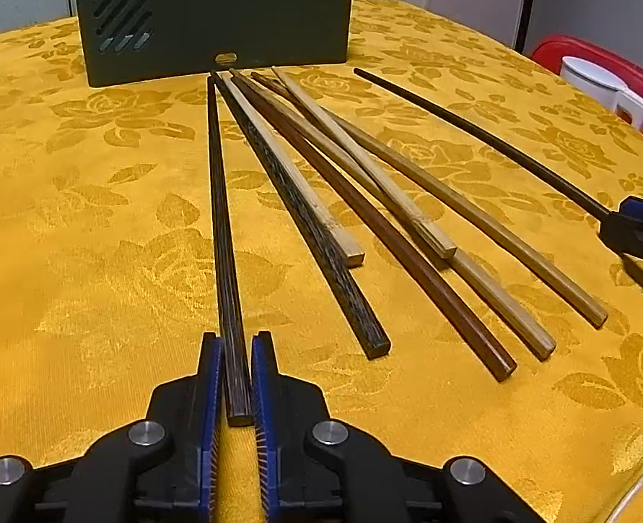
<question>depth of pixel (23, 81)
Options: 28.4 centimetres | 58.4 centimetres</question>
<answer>28.4 centimetres</answer>
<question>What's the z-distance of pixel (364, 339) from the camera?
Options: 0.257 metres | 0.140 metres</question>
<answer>0.140 metres</answer>
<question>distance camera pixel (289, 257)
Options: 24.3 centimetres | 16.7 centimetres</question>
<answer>16.7 centimetres</answer>
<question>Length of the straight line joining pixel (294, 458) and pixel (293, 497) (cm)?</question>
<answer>1.0 centimetres.</answer>
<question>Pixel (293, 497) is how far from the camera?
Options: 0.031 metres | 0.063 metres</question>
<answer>0.063 metres</answer>
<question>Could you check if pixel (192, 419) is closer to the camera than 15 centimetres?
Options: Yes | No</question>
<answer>Yes</answer>
